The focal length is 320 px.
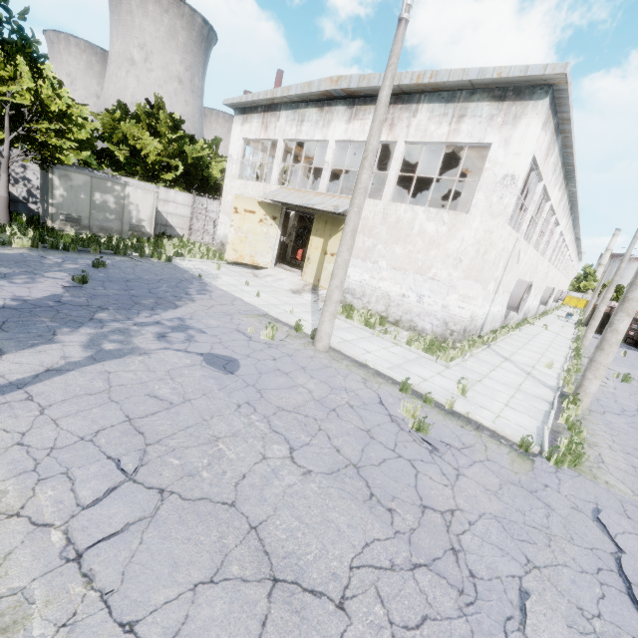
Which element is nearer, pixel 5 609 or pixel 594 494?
pixel 5 609

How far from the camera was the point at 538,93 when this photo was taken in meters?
11.1

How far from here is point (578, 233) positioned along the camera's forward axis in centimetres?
3647

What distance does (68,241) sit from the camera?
49.3 feet

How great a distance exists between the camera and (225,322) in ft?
33.0

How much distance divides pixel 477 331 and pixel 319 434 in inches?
497

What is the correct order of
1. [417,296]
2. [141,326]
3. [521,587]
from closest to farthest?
1. [521,587]
2. [141,326]
3. [417,296]

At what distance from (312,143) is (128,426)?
26.6 m

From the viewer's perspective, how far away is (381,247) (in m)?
15.3

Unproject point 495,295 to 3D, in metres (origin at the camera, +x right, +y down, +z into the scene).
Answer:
(8.84, -1.17, 15.95)

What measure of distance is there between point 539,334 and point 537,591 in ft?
78.3

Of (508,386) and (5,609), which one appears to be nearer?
(5,609)

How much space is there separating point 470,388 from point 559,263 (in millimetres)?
35176

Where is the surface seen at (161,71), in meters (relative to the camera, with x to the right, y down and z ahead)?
(-36.21, -57.13, 73.56)

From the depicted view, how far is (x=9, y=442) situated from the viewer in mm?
4012

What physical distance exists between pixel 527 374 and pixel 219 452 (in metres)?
12.4

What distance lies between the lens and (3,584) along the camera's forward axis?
8.78 feet

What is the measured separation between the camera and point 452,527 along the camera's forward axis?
4367mm

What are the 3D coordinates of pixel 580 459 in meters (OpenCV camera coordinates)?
(5.48, 2.93, 6.68)

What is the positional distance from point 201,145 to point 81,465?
3014 cm

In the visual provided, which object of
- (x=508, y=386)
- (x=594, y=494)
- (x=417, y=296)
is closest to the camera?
(x=594, y=494)

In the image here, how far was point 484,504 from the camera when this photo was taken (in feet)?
16.2
